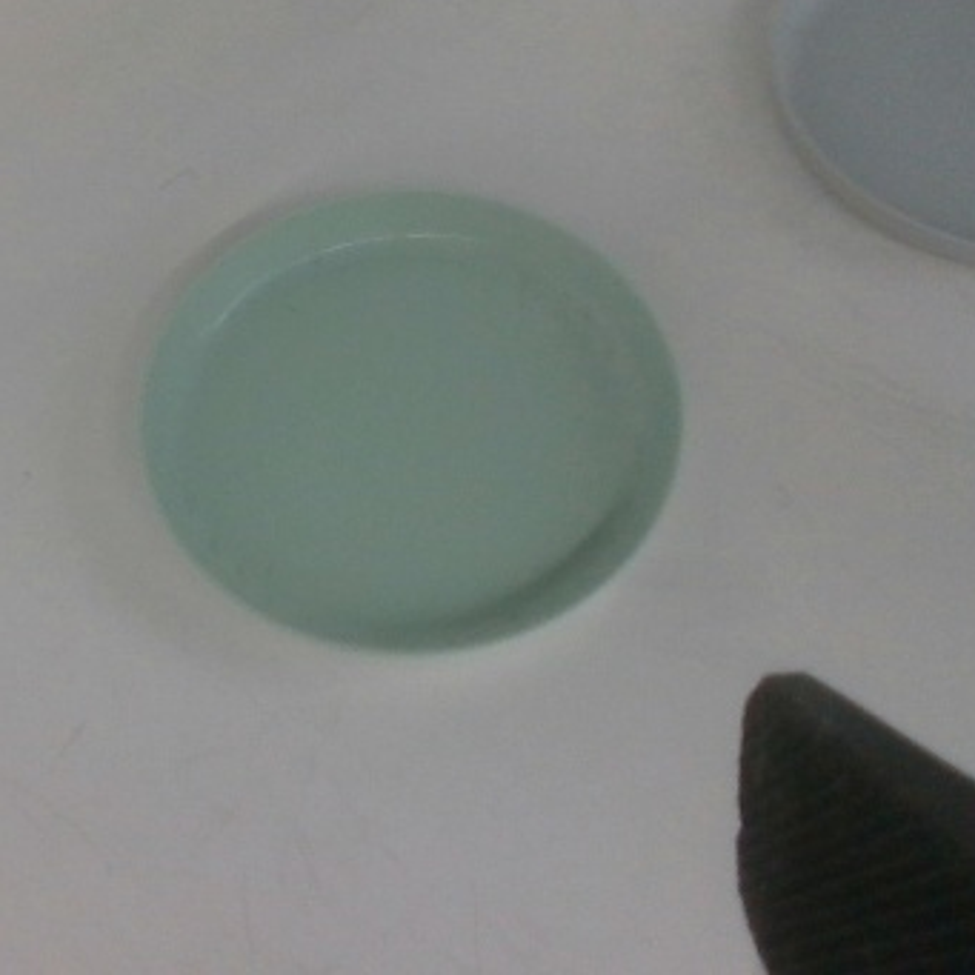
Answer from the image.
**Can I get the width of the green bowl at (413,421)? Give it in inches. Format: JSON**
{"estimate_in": 7.4}

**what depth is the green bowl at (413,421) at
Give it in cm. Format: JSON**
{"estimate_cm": 46.9}

